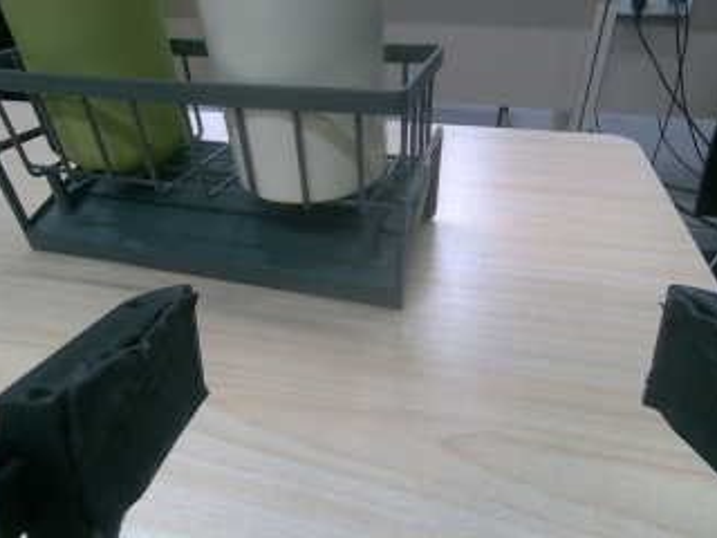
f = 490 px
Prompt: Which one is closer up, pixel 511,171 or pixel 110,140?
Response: pixel 110,140

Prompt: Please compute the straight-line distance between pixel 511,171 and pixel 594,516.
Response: ~11 in

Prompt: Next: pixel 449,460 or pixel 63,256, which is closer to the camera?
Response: pixel 449,460

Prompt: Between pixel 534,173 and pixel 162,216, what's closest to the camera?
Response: pixel 162,216

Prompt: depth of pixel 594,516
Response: ~6 in

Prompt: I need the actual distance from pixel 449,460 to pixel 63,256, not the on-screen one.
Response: ~10 in

